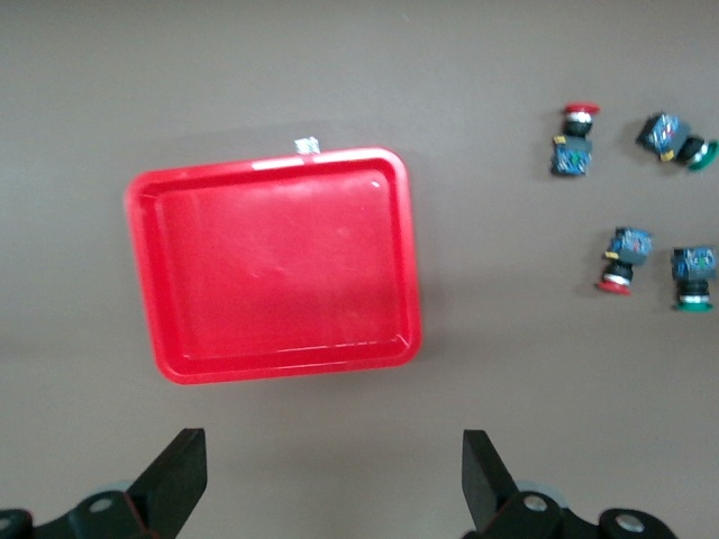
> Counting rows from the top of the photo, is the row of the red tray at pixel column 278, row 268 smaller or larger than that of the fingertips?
Smaller
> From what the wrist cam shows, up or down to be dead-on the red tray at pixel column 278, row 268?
Up
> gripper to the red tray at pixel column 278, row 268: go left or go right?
Left
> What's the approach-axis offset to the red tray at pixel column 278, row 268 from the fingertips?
15.2 inches
